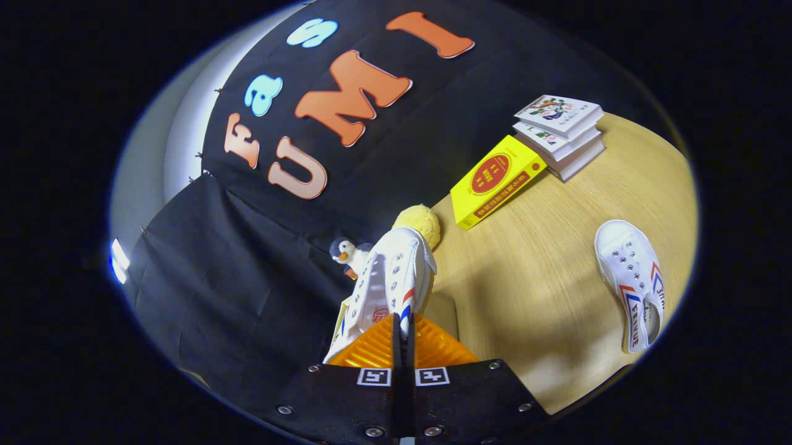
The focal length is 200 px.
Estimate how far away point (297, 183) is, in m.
0.841
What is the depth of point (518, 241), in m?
0.353
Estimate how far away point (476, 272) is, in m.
0.394
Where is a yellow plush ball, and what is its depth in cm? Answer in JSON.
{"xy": [421, 224], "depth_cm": 52.2}
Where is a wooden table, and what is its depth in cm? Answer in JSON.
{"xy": [531, 278], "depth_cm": 28.1}
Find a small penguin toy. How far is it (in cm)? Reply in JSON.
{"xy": [348, 252], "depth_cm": 70.1}
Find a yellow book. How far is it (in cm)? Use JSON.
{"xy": [495, 181], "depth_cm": 42.6}
